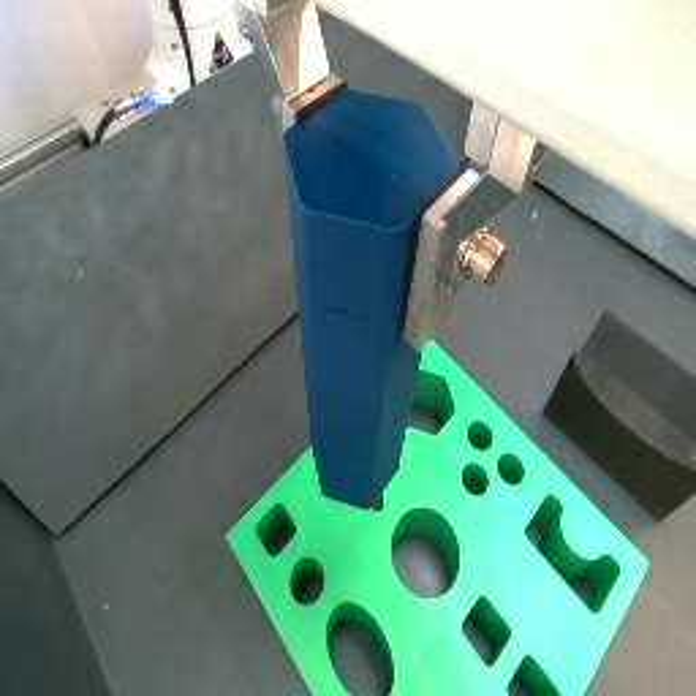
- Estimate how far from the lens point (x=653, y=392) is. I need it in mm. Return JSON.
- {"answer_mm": 419}
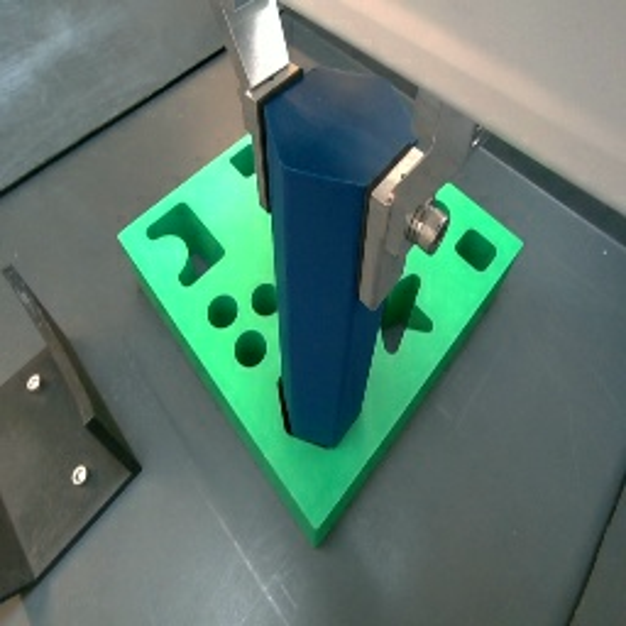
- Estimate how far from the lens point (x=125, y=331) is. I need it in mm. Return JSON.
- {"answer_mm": 322}
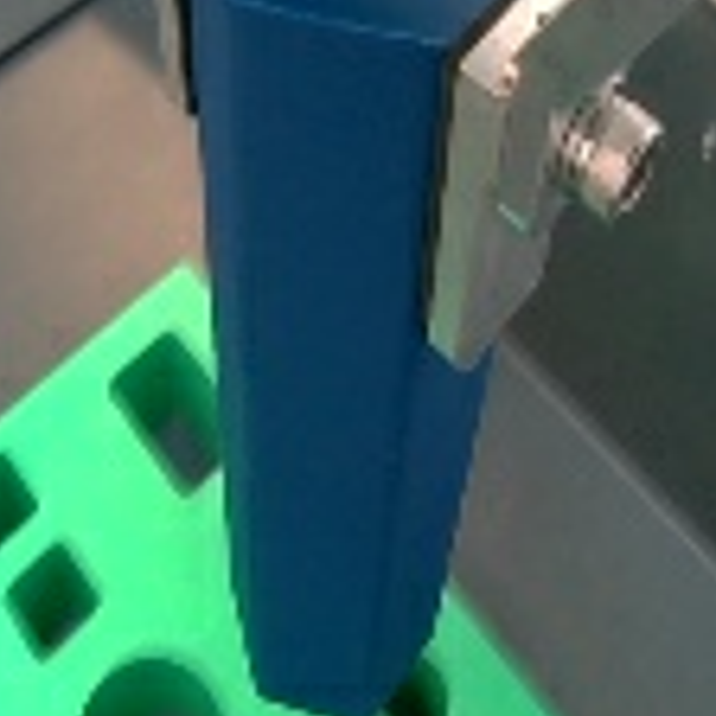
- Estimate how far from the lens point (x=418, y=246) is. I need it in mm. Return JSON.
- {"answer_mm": 132}
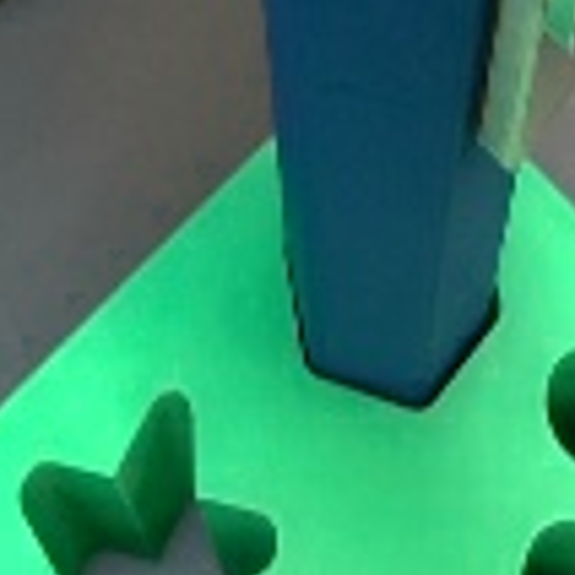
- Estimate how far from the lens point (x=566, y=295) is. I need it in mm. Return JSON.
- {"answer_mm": 199}
